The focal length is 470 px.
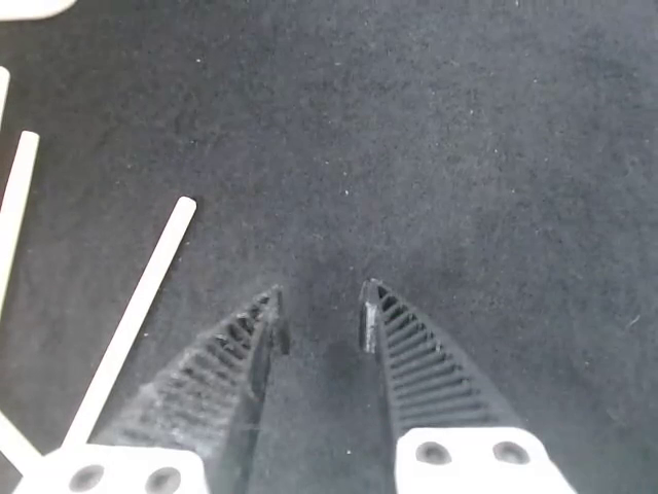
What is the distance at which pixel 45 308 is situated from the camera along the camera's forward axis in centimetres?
15.0

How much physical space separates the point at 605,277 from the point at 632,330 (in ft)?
0.06

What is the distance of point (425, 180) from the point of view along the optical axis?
158 mm

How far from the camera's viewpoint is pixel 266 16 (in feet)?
0.54

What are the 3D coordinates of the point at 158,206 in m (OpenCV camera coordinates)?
(-0.054, -0.011, 0.155)

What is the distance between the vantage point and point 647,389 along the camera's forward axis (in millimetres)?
150

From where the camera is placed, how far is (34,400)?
14.6cm

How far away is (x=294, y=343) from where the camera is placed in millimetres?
150

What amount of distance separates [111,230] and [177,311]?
35 mm

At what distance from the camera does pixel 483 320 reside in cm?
15.2

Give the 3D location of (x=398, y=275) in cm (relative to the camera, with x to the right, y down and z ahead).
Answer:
(2.5, 1.1, 15.3)

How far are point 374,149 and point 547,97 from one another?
0.06 m

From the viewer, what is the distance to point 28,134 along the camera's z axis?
15.6 centimetres

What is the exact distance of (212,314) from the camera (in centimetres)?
15.0

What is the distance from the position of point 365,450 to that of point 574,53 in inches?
6.00

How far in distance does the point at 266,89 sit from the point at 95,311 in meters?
0.09

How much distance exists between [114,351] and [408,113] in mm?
124

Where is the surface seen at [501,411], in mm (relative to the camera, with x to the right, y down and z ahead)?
(33, 32, 88)
